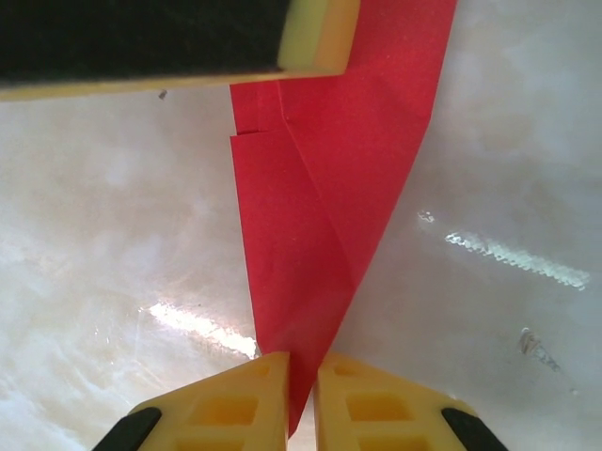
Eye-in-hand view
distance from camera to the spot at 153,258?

108 mm

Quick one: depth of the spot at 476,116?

90 mm

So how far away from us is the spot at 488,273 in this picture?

94 mm

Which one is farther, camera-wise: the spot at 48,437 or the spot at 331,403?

the spot at 48,437

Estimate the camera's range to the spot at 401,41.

82 mm

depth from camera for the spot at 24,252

114 mm

